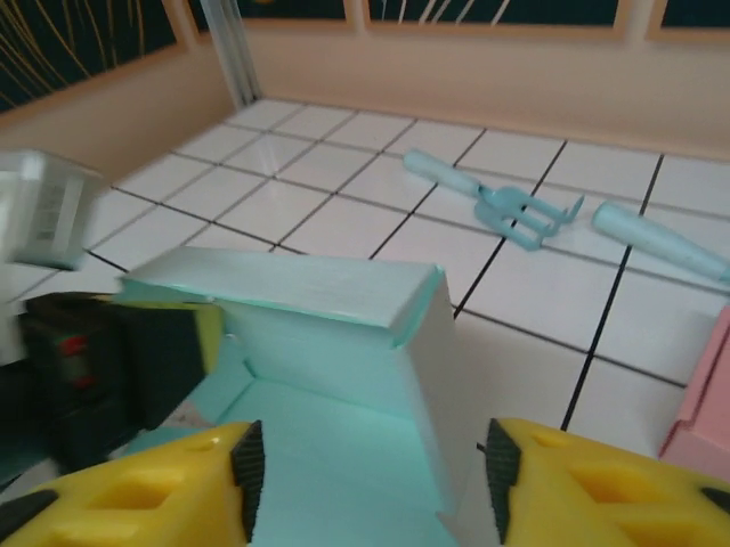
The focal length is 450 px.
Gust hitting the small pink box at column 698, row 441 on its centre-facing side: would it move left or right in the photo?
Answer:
right
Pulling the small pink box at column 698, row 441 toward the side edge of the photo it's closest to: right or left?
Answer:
right
